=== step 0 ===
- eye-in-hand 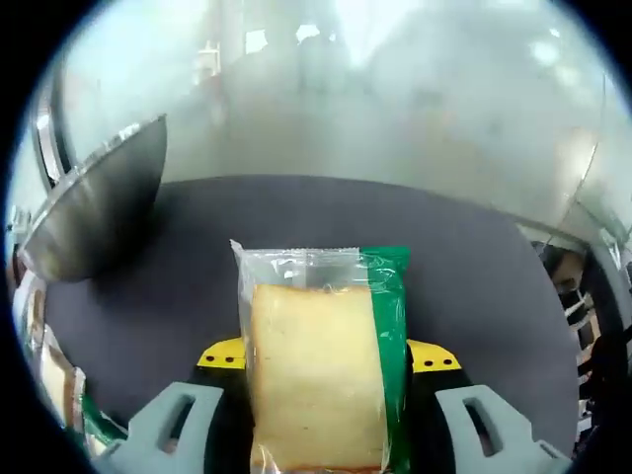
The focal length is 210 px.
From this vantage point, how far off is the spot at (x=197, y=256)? Roughly 6.7 inches
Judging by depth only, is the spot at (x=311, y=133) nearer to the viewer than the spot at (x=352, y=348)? No
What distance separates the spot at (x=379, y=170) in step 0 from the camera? Roughly 11.7 inches
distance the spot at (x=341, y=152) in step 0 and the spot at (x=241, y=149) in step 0 Roughly 6.1 inches
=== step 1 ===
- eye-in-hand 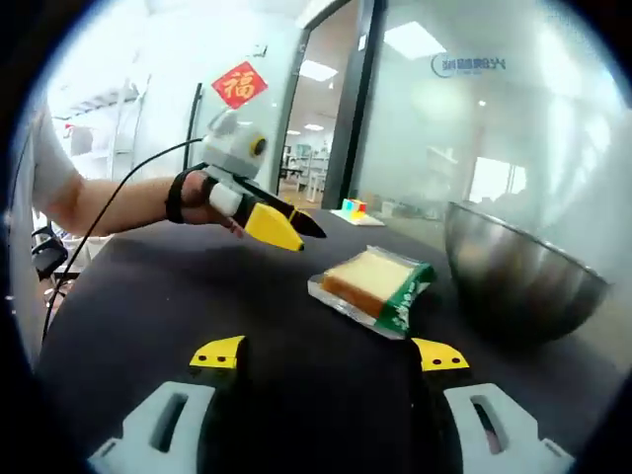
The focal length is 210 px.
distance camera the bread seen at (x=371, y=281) Roughly 7.6 inches
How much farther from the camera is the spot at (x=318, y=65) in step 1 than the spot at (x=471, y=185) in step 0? 42.8 inches
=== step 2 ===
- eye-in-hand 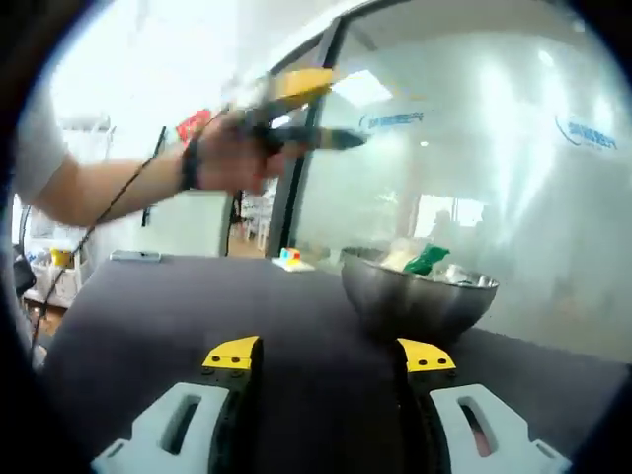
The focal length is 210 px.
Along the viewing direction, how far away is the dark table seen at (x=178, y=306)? Roughly 10.3 inches
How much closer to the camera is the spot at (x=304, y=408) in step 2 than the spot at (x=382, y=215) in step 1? 20.7 inches
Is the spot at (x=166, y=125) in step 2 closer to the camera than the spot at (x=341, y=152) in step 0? No
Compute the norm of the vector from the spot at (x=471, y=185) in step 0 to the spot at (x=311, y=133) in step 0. Roughly 10.9 inches
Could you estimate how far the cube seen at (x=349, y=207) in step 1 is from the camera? Roughly 23.4 inches
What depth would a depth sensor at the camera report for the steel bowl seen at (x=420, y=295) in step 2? Roughly 8.2 inches
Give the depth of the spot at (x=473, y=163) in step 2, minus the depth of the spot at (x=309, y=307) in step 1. 7.6 inches
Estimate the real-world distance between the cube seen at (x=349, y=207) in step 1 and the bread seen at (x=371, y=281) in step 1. Roughly 16.7 inches
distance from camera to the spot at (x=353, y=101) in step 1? Roughly 25.9 inches
